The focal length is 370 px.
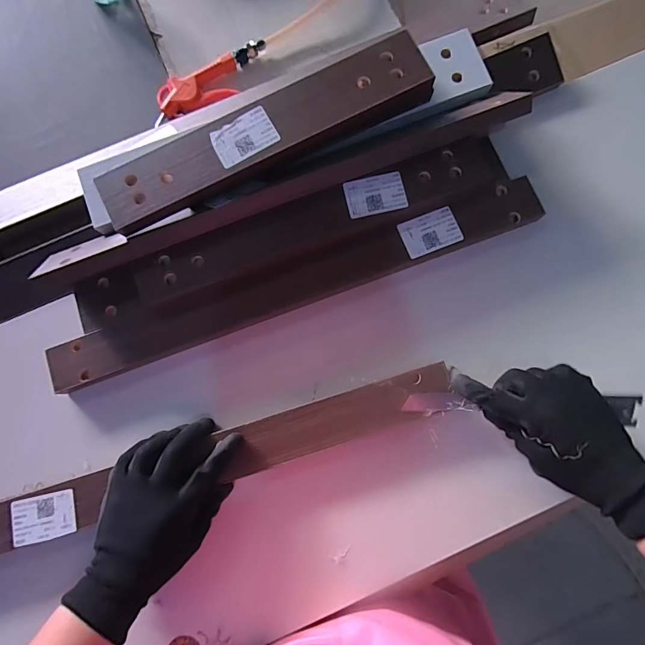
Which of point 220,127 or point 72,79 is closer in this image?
point 220,127

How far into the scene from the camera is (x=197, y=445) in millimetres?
348

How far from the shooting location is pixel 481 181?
0.378 meters

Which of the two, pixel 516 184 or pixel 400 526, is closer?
pixel 400 526

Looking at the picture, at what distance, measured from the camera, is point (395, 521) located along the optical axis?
35.6 centimetres

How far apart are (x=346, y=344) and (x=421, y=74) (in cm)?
26.8

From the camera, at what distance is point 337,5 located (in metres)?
0.599

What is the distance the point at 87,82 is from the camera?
603 mm

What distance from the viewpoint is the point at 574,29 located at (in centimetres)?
51.2

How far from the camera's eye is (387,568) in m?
0.351

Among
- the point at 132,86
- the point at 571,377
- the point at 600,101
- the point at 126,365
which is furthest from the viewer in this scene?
the point at 132,86

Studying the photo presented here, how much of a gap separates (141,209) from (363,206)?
0.212m

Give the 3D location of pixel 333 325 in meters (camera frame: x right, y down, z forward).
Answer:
(0.011, 0.003, 0.378)

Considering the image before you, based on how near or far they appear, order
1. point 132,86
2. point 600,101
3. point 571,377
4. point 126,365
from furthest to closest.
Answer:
point 132,86, point 600,101, point 126,365, point 571,377

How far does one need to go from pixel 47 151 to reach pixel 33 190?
224mm

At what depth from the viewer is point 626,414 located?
0.344 meters

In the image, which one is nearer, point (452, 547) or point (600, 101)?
point (452, 547)

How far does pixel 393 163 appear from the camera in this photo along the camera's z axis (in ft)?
1.237

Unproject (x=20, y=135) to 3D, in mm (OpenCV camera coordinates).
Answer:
(-487, -302, 597)

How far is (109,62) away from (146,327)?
0.522 meters

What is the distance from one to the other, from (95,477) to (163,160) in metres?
0.310

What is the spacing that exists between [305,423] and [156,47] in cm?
65.1

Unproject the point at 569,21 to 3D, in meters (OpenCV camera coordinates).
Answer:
(0.339, -0.412, 0.508)
